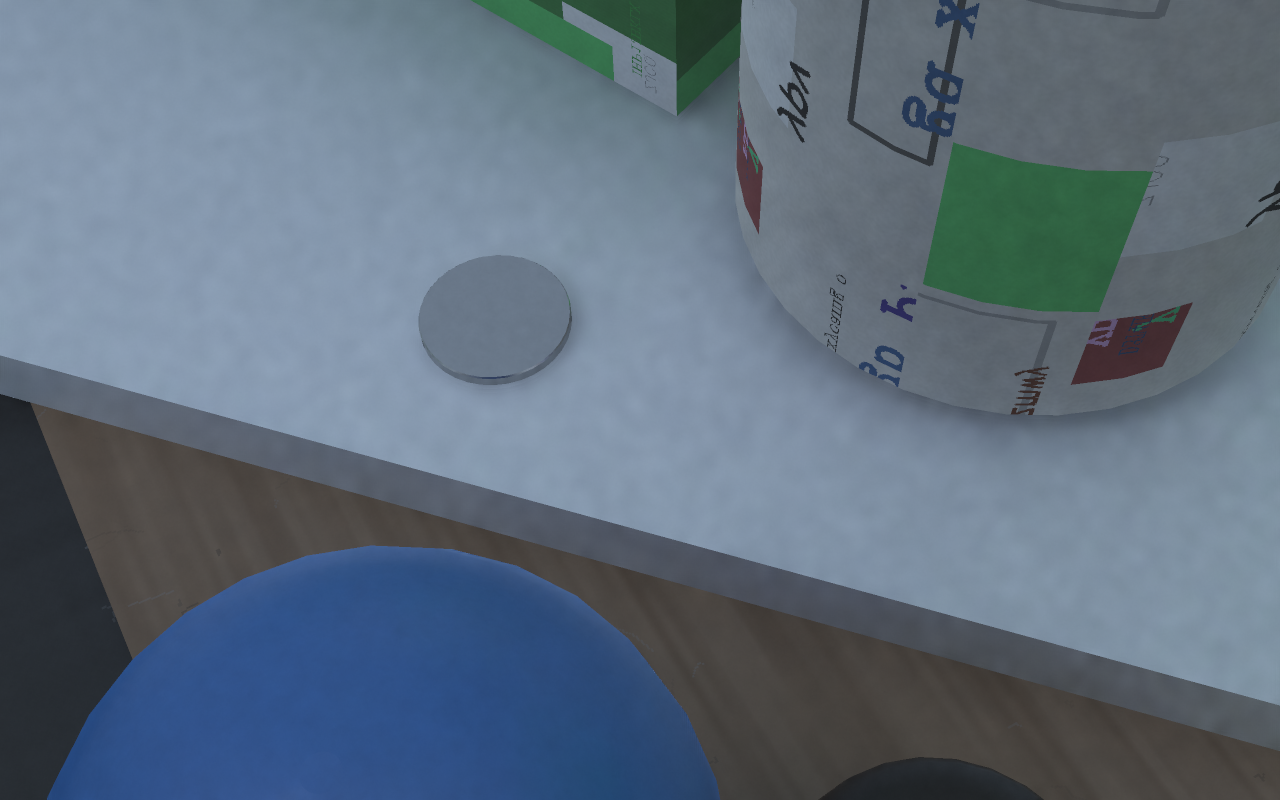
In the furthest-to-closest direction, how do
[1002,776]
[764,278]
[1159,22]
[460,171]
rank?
[460,171]
[764,278]
[1002,776]
[1159,22]

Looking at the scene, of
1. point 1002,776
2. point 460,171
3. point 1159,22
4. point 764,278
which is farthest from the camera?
point 460,171

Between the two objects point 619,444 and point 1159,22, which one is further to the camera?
point 619,444

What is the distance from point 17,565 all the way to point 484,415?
73 millimetres

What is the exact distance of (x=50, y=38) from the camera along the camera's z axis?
0.866 ft

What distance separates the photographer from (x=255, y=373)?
224 mm

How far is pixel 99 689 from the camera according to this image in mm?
212

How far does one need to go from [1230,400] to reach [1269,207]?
45 mm

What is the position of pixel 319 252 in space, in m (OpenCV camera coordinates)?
(-0.050, -0.023, 0.236)

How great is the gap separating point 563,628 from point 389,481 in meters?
0.078

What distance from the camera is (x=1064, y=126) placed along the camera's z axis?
6.38 inches

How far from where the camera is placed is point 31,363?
226mm

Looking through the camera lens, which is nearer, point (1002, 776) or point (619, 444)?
point (1002, 776)

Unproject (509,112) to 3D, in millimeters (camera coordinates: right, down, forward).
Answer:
(-22, -48, 251)

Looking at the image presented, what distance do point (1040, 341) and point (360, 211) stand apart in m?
0.109

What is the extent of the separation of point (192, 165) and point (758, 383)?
10.1 cm

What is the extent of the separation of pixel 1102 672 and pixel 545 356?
89 mm

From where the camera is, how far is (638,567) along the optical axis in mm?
218

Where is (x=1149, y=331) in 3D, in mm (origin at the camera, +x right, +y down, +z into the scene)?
(66, -9, 194)

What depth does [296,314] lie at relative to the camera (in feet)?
0.754

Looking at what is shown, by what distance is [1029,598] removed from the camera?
0.659ft

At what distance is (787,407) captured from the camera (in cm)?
21.8
